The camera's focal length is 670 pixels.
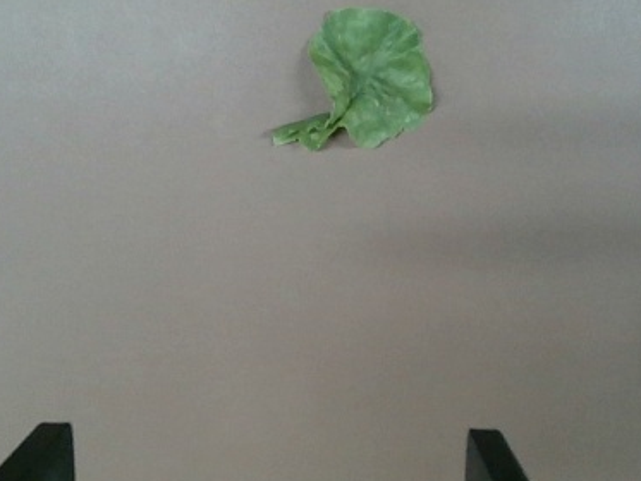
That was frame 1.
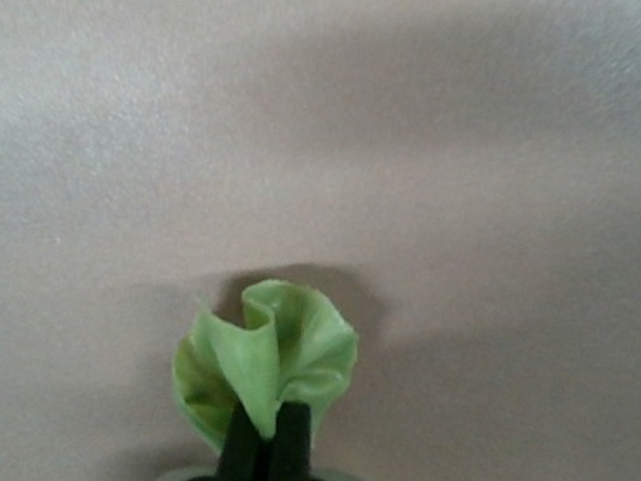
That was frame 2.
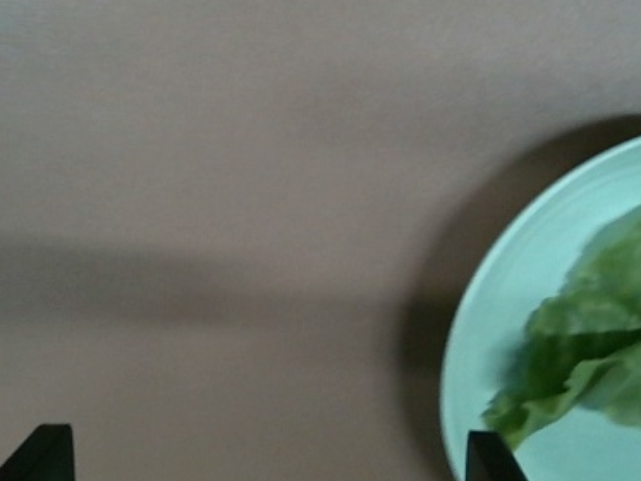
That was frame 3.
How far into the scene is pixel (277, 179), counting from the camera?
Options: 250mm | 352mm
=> 250mm
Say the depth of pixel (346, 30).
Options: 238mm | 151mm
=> 238mm
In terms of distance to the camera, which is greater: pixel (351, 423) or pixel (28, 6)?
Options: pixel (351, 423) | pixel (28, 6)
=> pixel (351, 423)
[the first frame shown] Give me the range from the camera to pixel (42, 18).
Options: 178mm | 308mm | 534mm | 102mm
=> 534mm
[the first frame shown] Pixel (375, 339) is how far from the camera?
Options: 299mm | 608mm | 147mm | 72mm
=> 608mm
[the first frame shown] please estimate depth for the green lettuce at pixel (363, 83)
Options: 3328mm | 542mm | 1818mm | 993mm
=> 542mm
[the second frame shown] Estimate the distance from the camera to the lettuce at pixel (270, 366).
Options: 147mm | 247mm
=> 147mm
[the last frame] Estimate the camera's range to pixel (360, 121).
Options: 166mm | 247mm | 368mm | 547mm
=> 247mm
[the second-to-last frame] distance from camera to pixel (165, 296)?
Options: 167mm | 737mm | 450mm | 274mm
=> 167mm
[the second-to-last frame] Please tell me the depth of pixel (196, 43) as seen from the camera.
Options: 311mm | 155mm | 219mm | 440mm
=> 155mm
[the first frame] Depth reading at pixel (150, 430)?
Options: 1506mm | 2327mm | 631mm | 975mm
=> 631mm
